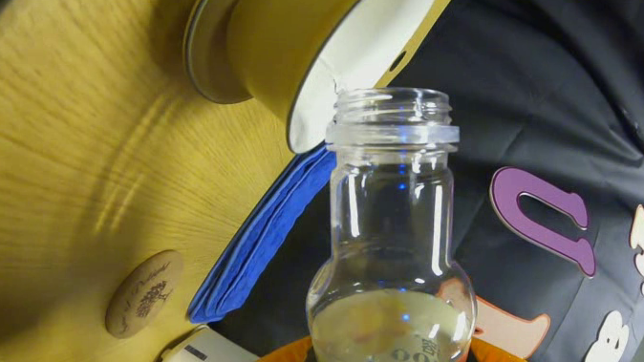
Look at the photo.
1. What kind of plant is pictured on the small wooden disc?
Tree
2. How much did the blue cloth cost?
I can't tell the price of the blue cloth from the photo.
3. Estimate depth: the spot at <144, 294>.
approximately 17.6 cm
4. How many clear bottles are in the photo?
One
